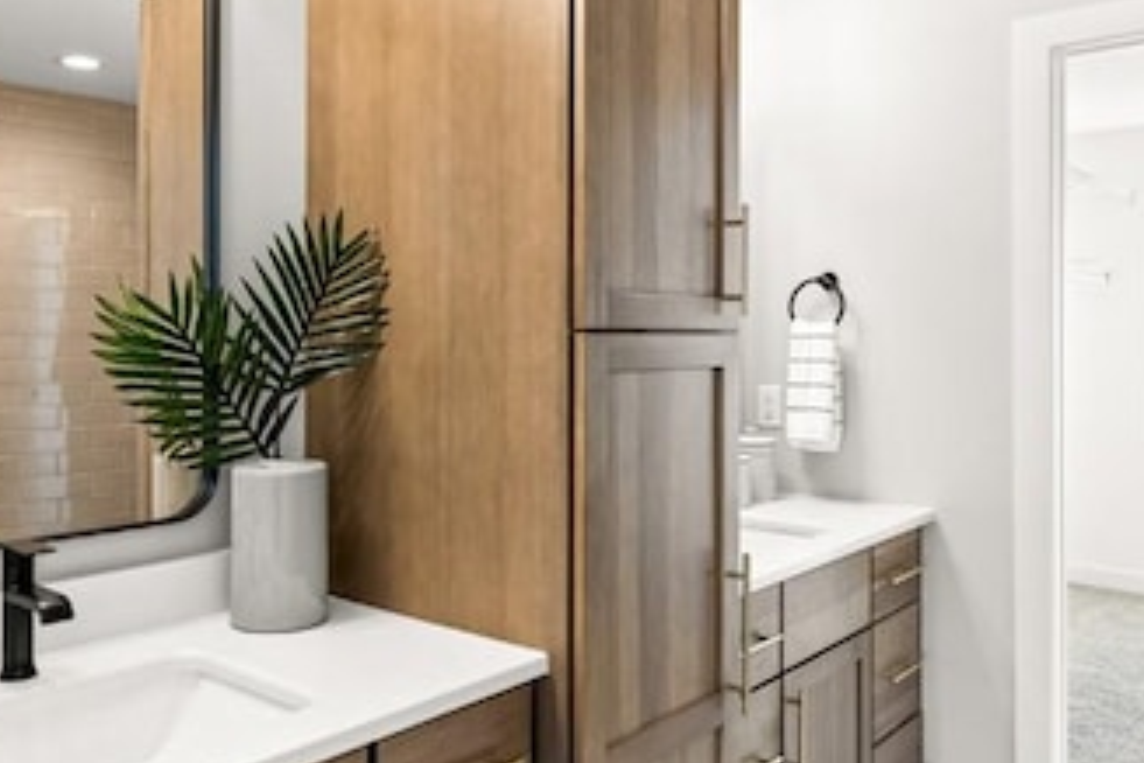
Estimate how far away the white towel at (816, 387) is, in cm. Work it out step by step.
Opposite edges: (816, 323), (812, 452)
True size ≈ 36.1 cm
Apparent size = √((816 − 812)² + (452 − 323)²) = 129 px
Focal length ≈ 1060 px
Distance from the camera = focal length × true size ÷ apparent size = 1060 × 36.1 ÷ 129 = 296.6 cm
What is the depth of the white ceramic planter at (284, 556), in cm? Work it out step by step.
Opposite edges: (279, 458), (278, 633)
True size ≈ 27.1 cm
Apparent size = √((279 − 278)² + (633 − 458)²) = 175 px
Distance from the camera = focal length × true size ÷ apparent size = 1060 × 27.1 ÷ 175 = 164.1 cm
